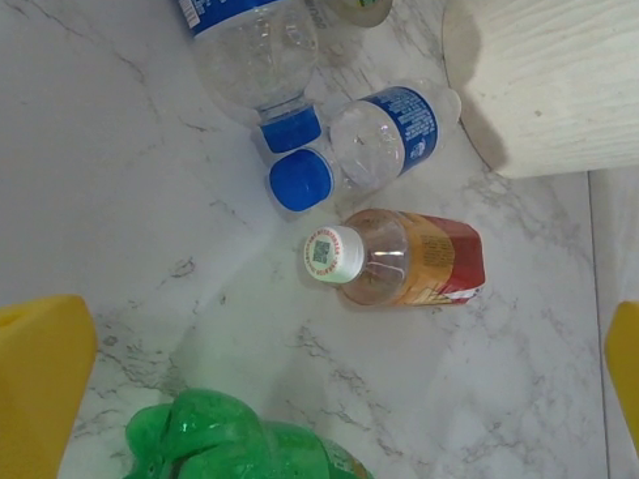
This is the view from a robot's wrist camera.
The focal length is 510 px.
1. Direction check: does moving the small blue-capped bottle at (373, 131) to the green bottle at (230, 443) mean going left or right in the image?
Left.
2. If the robot picked up the orange-red labelled bottle at (405, 261), which way would it have to carry it in the image to reach the small blue-capped bottle at (373, 131), down or up?
Up.
3. Direction check: does moving the green bottle at (230, 443) to the orange-red labelled bottle at (405, 261) mean going left or right in the image?
Right.
4. down or up in the image to bring the gripper closer to the green bottle at (230, 443)?
Down.
5. Destination is the orange-red labelled bottle at (405, 261). Moving the green bottle at (230, 443) there: closer to the camera or farther from the camera?
Farther.
6. The small blue-capped bottle at (373, 131) is fixed. To meet it, should the green bottle at (230, 443) go farther from the camera or closer to the camera? Reply with one of those two words.
Farther.
